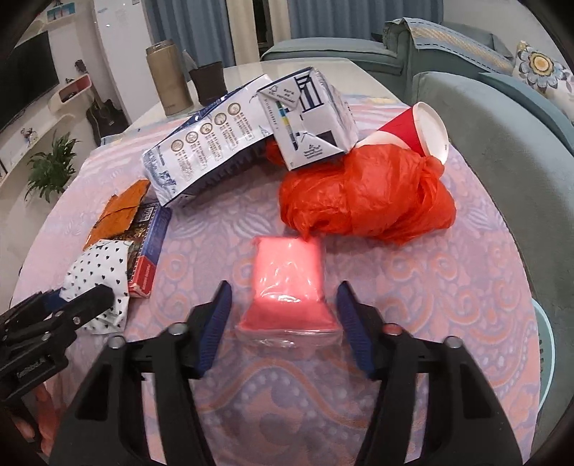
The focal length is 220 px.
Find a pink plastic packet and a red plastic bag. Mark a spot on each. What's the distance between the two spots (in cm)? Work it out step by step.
Pink plastic packet: at (287, 272), depth ≈ 12.0 cm
Red plastic bag: at (362, 194), depth ≈ 11.0 cm
Gap across the image ≈ 5.8 cm
Depth gap = 12.0 − 11.0 = 1.0 cm
Distance = √(gap across the image² + depth gap²) = √(5.8² + 1.0²) = 5.9 cm
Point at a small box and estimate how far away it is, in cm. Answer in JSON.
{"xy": [148, 243], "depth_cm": 14.8}
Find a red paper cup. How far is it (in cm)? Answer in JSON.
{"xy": [420, 128], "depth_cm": 12.2}
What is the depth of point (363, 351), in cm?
7.3
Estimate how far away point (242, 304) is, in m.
0.130
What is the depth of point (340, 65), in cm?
59.6
